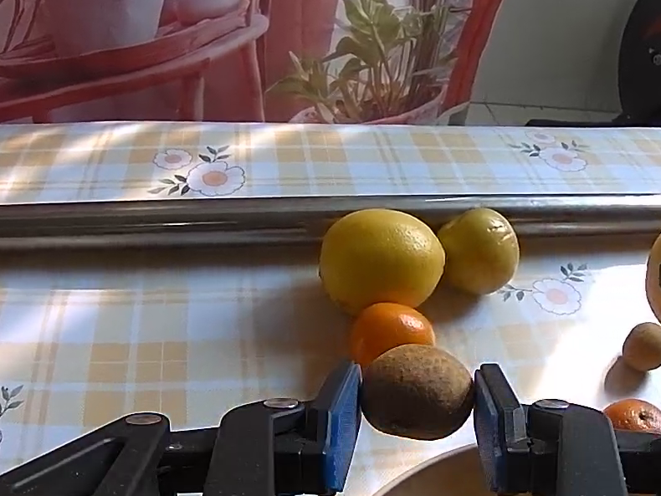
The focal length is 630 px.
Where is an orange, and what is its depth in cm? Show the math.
Location: (381, 328)
Endpoints: (349, 341), (425, 317)
Size in pixels = √((425 − 349)² + (341 − 317)²) = 80 px
Actual size ≈ 3.7 cm
Depth = focal length × actual size / size in pixels = 630 × 3.7 / 80 = 29.1 cm
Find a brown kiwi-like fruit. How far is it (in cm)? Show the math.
Location: (417, 388)
Endpoints: (411, 437), (422, 344)
Size in pixels = √((422 − 411)² + (437 − 344)²) = 94 px
Actual size ≈ 2.2 cm
Depth = focal length × actual size / size in pixels = 630 × 2.2 / 94 = 14.7 cm
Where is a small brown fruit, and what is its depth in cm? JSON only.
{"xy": [645, 350], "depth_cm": 31.5}
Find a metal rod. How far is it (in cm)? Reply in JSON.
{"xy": [185, 222], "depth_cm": 32.6}
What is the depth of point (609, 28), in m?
1.508
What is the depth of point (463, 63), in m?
1.095
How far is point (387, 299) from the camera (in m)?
0.301
